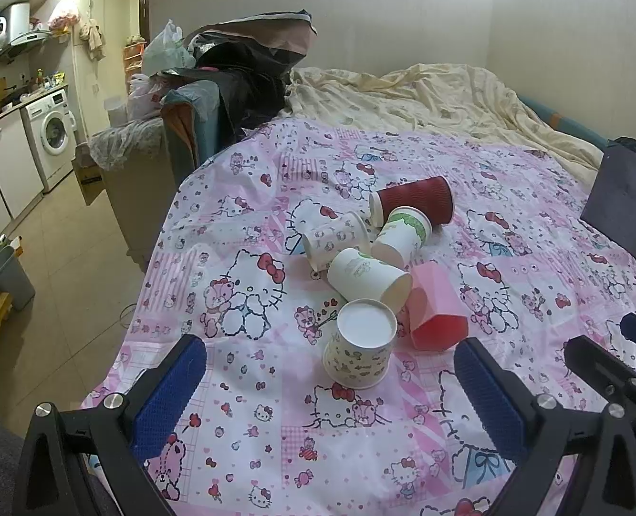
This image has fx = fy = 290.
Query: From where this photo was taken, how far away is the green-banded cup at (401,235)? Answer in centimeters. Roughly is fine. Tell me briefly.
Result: Looks like 38cm.
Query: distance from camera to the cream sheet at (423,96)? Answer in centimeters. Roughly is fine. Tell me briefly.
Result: Somewhere near 122cm.
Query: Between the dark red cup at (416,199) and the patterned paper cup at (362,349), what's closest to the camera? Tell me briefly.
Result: The patterned paper cup, it seems.
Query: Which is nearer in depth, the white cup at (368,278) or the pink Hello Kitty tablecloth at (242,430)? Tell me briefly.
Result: The pink Hello Kitty tablecloth sits closer.
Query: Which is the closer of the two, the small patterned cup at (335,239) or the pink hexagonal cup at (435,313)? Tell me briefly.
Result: It looks like the pink hexagonal cup is nearer.
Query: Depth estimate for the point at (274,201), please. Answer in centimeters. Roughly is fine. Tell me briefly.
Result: About 51cm from the camera.
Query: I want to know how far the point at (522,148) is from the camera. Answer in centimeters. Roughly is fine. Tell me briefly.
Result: 88cm, roughly.
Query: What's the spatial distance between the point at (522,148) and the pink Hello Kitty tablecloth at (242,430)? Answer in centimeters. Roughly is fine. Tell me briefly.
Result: roughly 123cm
